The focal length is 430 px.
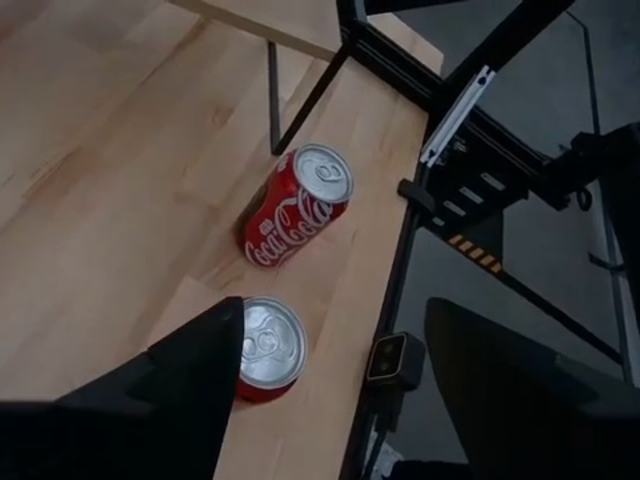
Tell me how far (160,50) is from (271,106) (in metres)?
0.137

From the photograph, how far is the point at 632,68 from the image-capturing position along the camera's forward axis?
426.4 centimetres

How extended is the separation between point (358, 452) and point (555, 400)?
0.360m

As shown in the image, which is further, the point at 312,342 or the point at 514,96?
the point at 514,96

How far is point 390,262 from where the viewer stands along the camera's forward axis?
1.651 ft

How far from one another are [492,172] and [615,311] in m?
2.205

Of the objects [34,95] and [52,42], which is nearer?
[34,95]

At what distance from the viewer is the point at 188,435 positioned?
6.8 cm

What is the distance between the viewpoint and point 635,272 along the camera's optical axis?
2.563 meters

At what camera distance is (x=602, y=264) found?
2.564 m

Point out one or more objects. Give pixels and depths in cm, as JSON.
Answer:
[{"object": "red can", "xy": [267, 348], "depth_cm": 25.0}]

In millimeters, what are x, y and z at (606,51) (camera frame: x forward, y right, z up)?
(4115, 2635, 1743)

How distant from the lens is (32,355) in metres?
0.290

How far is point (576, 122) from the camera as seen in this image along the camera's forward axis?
3.160 metres

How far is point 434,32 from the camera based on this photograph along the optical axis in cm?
263.4

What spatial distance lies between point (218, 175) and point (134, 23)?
204 millimetres

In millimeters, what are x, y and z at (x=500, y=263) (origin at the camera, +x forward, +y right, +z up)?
(2056, 838, -109)

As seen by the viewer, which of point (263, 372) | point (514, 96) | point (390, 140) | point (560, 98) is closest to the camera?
point (263, 372)
